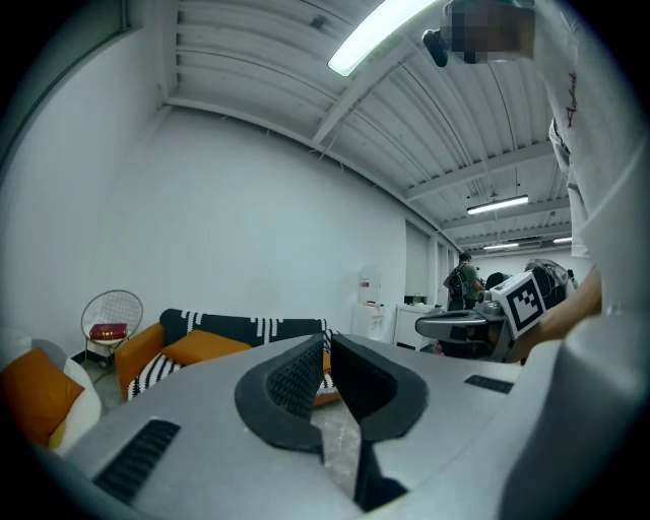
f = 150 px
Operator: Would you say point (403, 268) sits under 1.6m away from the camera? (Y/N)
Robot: N
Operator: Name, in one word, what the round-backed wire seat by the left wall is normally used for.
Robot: Sitting
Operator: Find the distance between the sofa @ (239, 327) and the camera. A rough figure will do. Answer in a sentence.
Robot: The camera is 1.2m from the sofa @ (239, 327).
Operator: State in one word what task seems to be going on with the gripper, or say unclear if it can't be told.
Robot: Unclear
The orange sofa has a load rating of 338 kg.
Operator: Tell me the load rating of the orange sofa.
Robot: The orange sofa's load rating is 338 kg.
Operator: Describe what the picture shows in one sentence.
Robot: A wide-angle view past a gripper's dark jaws shows a white-walled room with an orange sofa draped in a black and white throw, a wire chair, people on the right, and long lights on a beamed ceiling.
